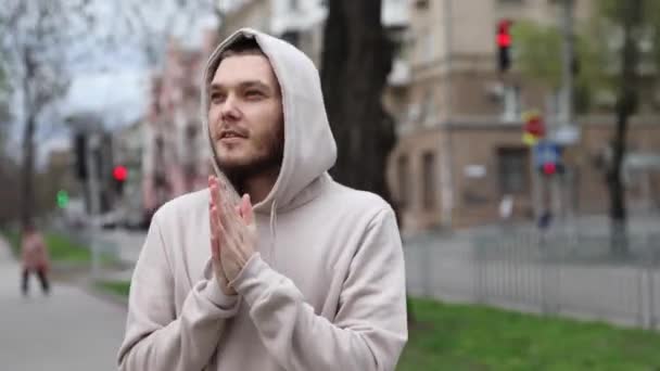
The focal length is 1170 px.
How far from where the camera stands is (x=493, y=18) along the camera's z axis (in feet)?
160

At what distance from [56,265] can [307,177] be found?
37196 millimetres

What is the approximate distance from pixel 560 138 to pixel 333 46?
534 inches

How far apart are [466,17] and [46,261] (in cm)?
2795

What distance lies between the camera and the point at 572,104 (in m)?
28.8

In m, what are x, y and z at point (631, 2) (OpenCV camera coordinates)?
(6.65, -4.04, 25.77)

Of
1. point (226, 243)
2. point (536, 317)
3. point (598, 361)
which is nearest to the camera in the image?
point (226, 243)

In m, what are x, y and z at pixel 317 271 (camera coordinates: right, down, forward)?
(-0.03, 0.19, 2.53)

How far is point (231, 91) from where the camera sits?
2.53m

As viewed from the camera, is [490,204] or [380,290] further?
[490,204]

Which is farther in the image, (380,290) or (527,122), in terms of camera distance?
(527,122)

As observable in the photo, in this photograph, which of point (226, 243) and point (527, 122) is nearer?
point (226, 243)

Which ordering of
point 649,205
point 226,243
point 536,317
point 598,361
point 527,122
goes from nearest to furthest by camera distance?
1. point 226,243
2. point 598,361
3. point 536,317
4. point 527,122
5. point 649,205

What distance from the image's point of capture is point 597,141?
49906 millimetres

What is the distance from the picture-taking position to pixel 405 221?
52781mm

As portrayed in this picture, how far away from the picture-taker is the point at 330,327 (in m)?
2.40

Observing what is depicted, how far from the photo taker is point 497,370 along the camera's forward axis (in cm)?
951

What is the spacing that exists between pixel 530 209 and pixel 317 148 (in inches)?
1841

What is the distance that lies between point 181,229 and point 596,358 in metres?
7.77

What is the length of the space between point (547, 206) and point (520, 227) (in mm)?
5456

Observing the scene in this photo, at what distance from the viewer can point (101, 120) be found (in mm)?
30766

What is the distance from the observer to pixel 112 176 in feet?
89.8

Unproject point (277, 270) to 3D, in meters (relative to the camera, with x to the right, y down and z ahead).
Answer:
(-0.11, 0.18, 2.53)
